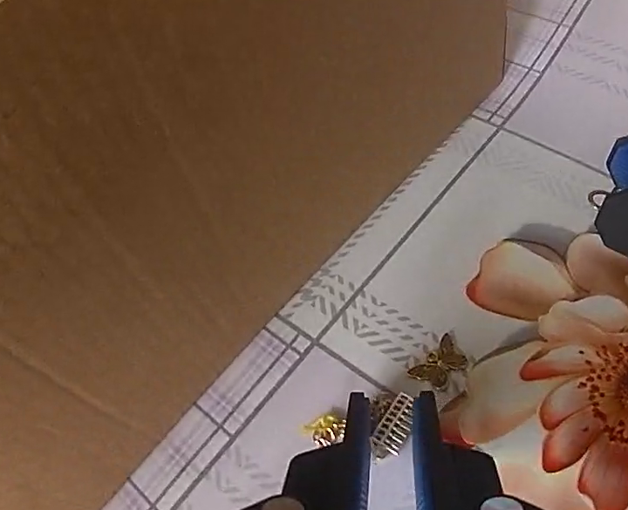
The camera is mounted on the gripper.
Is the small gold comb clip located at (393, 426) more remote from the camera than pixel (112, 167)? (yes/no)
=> yes
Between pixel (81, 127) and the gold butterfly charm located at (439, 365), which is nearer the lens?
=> pixel (81, 127)
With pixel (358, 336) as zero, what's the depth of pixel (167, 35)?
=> -6.6 centimeters
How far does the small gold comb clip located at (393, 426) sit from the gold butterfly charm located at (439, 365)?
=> 2.0 centimeters
